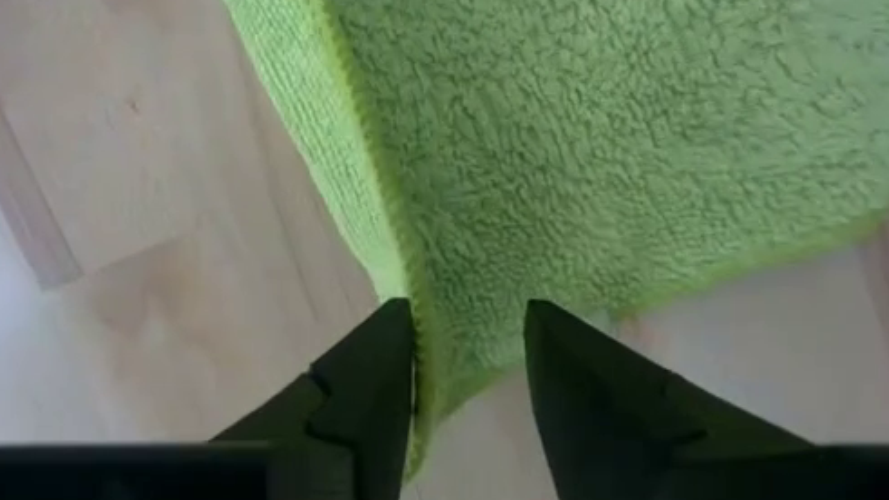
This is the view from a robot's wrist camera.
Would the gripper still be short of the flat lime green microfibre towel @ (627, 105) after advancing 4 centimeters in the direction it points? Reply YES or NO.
NO

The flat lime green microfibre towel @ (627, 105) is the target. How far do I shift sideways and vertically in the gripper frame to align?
Move 3 centimeters to the right and 4 centimeters up.

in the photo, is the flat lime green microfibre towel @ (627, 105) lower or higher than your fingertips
The flat lime green microfibre towel @ (627, 105) is higher in the photo.

